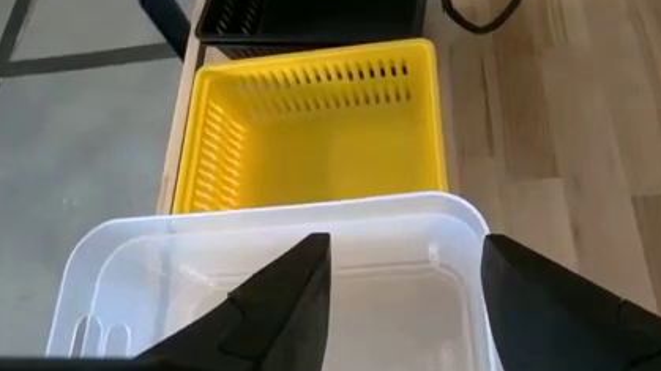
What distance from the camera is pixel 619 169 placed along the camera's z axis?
35.4 cm

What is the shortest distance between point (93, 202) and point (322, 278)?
63.74 inches

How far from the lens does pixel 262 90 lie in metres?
0.359

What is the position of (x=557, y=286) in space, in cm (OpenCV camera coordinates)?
(3.5, 1.6, 7.7)

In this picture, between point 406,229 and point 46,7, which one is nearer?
point 406,229

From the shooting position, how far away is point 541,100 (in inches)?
15.37

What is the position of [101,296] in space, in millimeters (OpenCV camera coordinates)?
(-114, 55, 265)

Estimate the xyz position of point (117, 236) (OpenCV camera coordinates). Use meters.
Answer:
(-0.108, 0.026, 0.269)

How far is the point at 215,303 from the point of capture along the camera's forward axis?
341 millimetres

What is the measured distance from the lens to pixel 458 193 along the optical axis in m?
0.376

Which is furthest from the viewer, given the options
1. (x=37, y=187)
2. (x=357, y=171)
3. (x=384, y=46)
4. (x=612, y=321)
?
(x=37, y=187)

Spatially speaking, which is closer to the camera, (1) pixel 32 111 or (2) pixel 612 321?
(2) pixel 612 321

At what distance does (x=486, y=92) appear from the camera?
0.405 metres

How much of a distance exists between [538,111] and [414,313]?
7.56 inches

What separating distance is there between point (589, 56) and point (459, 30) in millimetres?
109

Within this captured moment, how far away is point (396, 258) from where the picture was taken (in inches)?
12.17

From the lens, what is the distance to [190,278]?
0.335 metres

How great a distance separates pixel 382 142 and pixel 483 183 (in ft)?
0.274

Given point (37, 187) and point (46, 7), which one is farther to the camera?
point (46, 7)

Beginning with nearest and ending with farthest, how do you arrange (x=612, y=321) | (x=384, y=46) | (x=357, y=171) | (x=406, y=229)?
(x=612, y=321), (x=406, y=229), (x=384, y=46), (x=357, y=171)

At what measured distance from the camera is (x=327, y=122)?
0.379m

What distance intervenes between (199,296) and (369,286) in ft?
0.367

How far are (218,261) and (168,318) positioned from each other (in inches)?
1.89
